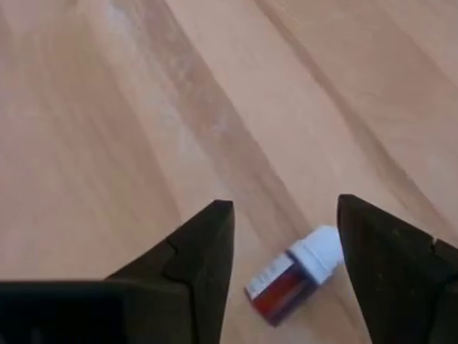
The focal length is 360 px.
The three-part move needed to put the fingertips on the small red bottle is 0.006 m to the right, 0.033 m down and 0.010 m forward.
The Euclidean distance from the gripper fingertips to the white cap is 0.033 m.
